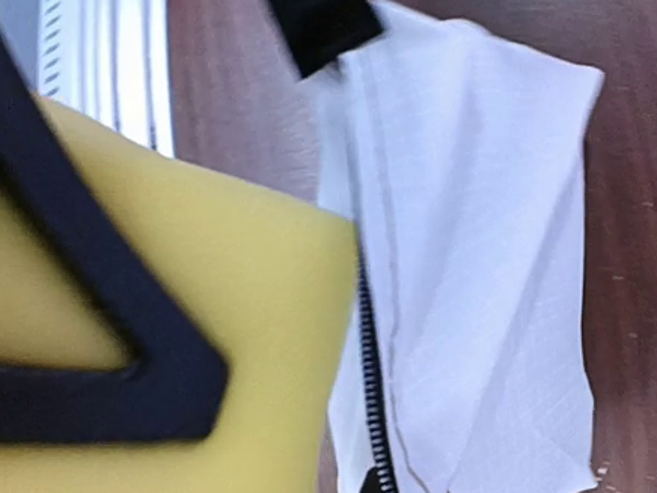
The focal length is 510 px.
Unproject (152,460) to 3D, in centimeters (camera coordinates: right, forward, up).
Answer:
(-2.6, 6.9, -3.1)

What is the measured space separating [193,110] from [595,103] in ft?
0.671

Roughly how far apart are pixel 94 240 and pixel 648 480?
0.806 feet

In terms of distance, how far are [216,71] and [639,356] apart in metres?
0.252

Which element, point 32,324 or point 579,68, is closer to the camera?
point 32,324

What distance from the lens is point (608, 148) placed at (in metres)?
0.187

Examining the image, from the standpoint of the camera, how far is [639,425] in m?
0.191

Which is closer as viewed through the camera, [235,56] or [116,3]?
[235,56]

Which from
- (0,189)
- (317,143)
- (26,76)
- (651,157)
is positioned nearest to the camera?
(0,189)

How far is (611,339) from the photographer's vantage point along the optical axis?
194 mm

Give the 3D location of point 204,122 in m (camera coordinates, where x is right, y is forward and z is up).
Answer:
(-0.068, 0.267, 0.066)

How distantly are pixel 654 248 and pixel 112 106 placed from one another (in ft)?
1.008

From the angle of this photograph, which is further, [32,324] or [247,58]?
[247,58]

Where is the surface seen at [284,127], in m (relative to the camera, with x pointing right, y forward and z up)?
(-0.022, 0.247, 0.058)

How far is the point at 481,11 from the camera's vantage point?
202mm

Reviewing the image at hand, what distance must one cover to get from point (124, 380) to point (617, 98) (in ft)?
0.670

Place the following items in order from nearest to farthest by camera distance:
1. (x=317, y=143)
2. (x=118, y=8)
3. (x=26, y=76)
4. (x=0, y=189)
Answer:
(x=0, y=189), (x=317, y=143), (x=118, y=8), (x=26, y=76)

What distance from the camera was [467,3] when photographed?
204mm

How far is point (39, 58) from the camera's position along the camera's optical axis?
32.4 centimetres

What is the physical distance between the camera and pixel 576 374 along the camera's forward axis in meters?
0.195

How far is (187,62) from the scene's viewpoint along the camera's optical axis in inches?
10.60

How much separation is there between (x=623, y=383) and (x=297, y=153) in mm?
186

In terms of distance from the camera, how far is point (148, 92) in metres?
0.282
